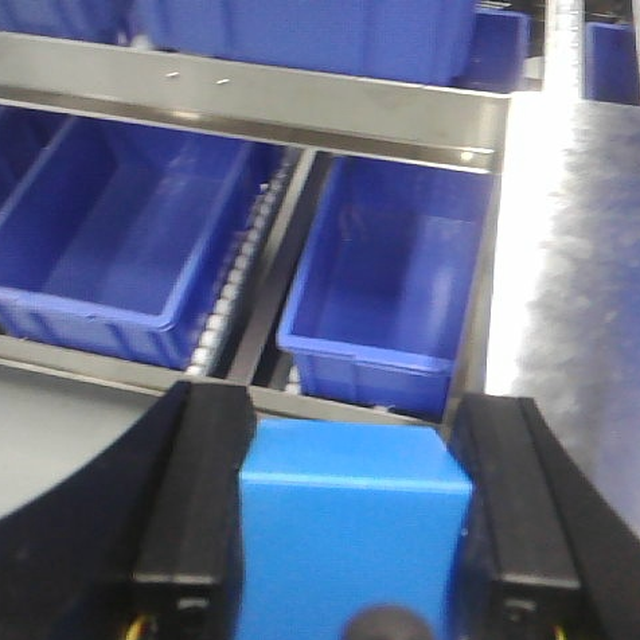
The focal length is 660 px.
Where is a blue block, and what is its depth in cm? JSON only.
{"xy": [354, 507], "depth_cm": 9.2}
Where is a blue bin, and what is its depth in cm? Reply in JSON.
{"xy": [374, 312], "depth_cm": 115.7}
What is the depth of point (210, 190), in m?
1.40
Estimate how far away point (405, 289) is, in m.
1.20
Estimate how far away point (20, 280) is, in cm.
114.4
